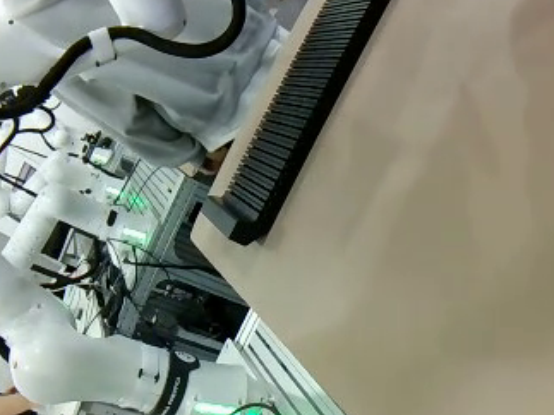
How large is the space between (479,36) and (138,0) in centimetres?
50.4

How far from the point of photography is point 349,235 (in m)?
0.66

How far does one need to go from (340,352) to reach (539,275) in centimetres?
23.3

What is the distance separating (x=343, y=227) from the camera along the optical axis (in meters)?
0.67

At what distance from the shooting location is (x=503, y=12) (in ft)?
1.90

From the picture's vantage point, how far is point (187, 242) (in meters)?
2.10

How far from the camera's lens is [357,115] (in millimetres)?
761

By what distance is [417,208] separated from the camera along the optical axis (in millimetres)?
571

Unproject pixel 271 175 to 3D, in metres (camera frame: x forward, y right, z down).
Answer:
(0.850, -0.007, -0.044)

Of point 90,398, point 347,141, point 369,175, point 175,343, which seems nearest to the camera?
point 369,175

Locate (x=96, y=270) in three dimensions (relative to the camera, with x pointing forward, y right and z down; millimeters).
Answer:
(2442, -736, 241)

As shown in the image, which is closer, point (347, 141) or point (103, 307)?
point (347, 141)

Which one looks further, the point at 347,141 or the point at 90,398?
the point at 90,398

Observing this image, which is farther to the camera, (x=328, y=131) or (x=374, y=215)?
(x=328, y=131)

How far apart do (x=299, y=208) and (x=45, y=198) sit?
1.33 m

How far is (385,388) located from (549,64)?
1.030 ft

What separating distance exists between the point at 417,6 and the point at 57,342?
27.15 inches

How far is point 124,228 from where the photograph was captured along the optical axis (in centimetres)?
199.2

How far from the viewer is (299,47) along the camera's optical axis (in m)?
1.06

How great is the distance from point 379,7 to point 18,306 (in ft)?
2.22

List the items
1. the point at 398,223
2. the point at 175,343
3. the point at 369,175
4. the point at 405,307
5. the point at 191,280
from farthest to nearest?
the point at 175,343, the point at 191,280, the point at 369,175, the point at 398,223, the point at 405,307

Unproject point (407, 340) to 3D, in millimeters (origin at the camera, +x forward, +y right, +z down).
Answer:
(502, 109, 111)

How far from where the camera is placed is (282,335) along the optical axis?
69.1cm
